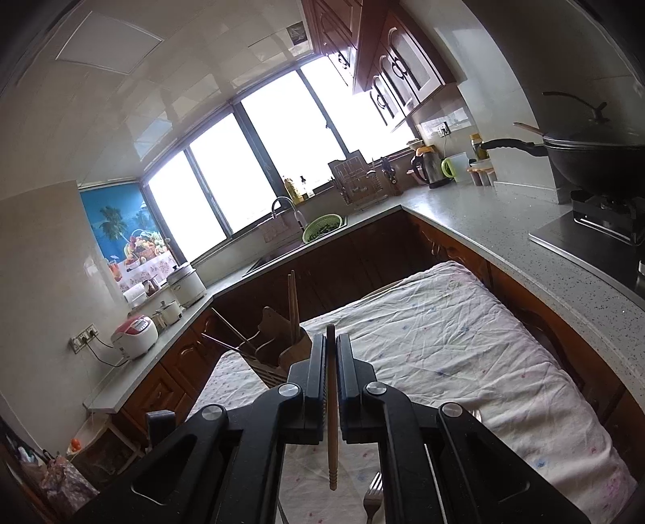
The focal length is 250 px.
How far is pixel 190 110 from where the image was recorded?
5.066ft

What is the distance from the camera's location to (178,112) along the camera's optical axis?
1.45m

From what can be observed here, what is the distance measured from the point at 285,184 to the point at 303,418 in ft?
6.62

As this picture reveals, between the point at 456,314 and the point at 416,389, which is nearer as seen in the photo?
the point at 416,389

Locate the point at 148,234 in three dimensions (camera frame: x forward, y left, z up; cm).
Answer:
(200.4, 180.9, 42.5)

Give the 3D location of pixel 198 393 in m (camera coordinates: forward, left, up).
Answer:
(1.174, 0.746, -0.671)

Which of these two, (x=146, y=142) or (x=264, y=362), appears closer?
(x=264, y=362)

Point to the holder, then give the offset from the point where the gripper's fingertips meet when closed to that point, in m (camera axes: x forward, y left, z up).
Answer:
[278,342], offset (0.291, 0.088, -0.079)

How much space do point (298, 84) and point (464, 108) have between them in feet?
4.94

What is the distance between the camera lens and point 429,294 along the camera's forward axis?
0.54 meters

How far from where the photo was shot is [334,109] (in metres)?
1.81

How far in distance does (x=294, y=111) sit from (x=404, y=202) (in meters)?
1.37

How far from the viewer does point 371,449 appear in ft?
0.91

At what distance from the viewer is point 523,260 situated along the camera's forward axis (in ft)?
1.20

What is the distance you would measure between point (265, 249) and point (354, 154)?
1077 millimetres

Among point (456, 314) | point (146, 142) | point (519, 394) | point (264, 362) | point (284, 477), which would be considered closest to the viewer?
point (519, 394)

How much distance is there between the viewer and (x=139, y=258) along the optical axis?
1.81 meters

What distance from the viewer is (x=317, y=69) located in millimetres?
1663
